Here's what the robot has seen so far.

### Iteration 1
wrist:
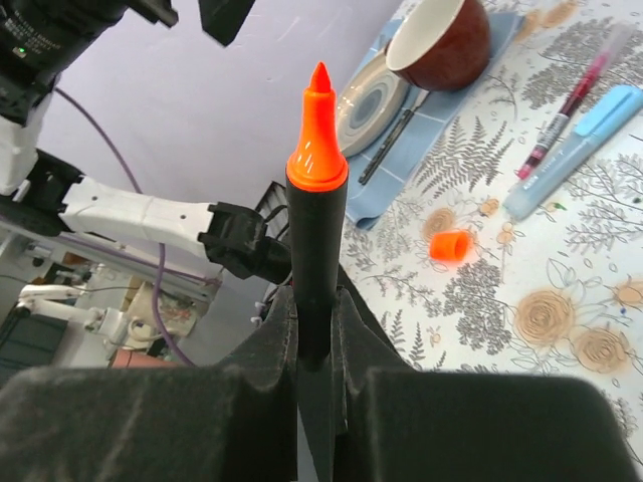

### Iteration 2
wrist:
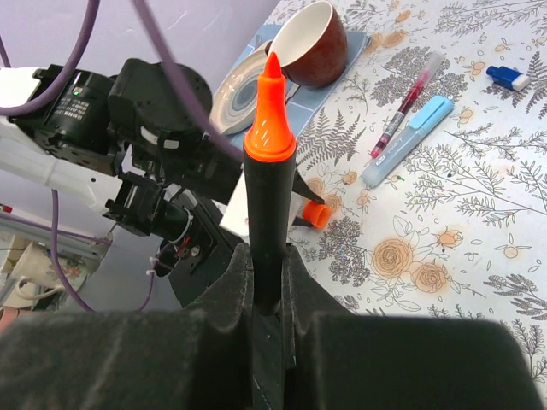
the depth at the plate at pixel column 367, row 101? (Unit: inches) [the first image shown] 24.7 inches
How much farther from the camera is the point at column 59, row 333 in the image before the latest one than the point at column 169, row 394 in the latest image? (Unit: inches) 102.5 inches
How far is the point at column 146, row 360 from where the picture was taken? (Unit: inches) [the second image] 1.3 inches
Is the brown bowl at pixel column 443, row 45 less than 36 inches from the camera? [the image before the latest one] yes
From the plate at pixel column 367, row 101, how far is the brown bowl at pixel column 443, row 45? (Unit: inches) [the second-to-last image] 9.5 inches
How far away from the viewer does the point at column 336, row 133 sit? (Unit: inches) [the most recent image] 17.7 inches
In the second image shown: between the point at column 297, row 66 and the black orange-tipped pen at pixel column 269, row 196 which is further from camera the point at column 297, row 66
